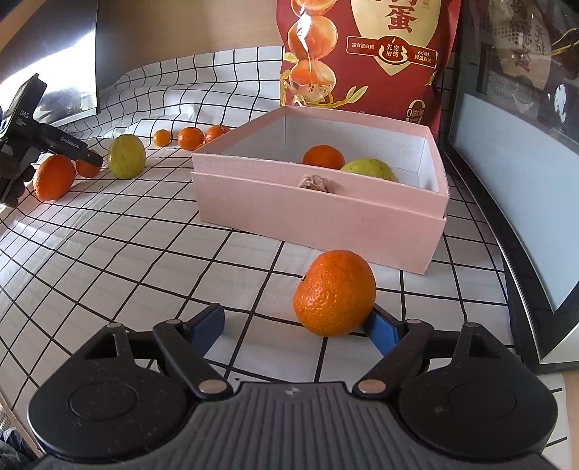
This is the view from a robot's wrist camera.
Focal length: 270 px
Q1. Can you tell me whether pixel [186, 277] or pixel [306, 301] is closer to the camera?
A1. pixel [306, 301]

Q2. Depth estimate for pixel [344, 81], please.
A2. 30.7 centimeters

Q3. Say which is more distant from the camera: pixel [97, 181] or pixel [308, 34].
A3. pixel [97, 181]

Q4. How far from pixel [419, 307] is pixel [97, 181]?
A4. 45.3 centimeters

